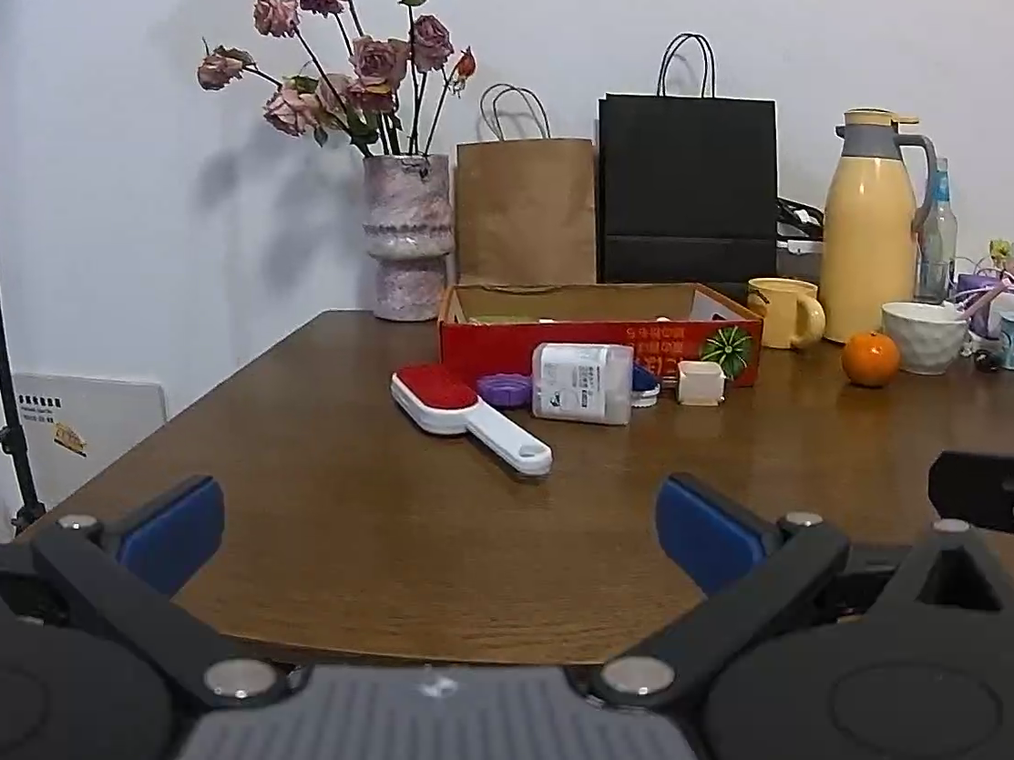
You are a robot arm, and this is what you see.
Can you estimate how wide the white bottle at column 580, row 381 actually is (inches)? A rough figure will do. Number only.
Answer:
3
How far back from the lens is the white bottle at column 580, row 381 (inches)? A rough figure will do. Number only.
Answer:
22
Please give distance of the purple disc at column 499, row 389 from the white bottle at column 580, row 381. [inches] A rough figure will do. Number only.
Answer:
3
